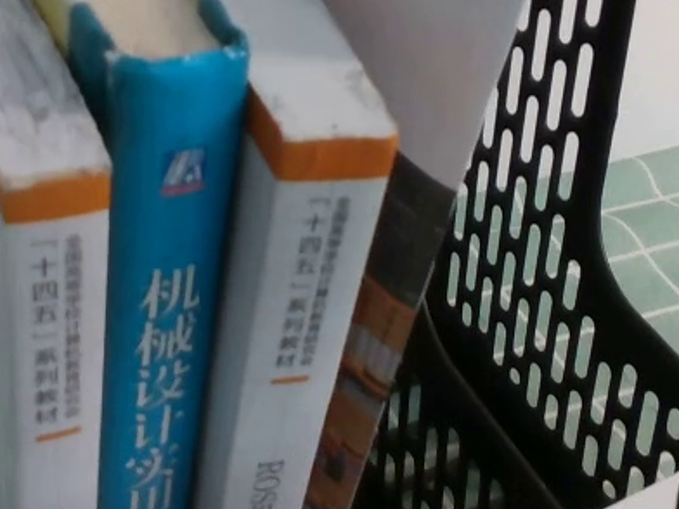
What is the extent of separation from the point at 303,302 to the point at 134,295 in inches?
0.98

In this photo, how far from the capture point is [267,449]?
0.18m

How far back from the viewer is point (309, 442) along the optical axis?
18.3 cm

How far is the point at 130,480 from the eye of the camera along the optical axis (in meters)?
0.18

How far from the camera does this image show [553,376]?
1.371ft

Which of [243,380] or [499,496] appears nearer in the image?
[243,380]

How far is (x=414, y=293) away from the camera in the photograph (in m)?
0.19

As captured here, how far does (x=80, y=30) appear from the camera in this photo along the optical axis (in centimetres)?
13.6

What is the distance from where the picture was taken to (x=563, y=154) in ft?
1.27

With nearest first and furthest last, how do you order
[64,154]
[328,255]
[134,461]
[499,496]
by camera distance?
[64,154]
[328,255]
[134,461]
[499,496]

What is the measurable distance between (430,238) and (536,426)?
267mm

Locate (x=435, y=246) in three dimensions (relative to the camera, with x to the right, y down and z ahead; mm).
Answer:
(16, -1, 179)

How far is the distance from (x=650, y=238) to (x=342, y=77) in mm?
436

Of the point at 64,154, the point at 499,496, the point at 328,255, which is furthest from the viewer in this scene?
the point at 499,496

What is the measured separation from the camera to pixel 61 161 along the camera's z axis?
0.407 feet

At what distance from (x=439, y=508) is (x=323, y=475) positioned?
14.8 centimetres

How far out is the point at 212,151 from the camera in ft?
0.47

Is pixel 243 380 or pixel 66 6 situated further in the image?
pixel 243 380

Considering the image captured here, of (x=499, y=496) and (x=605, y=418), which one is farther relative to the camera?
(x=605, y=418)

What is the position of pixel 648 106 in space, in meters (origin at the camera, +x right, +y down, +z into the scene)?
(0.171, -0.082, 0.583)

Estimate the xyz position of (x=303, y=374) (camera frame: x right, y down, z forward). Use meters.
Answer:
(-0.006, 0.019, 0.169)

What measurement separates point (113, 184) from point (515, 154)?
0.29m
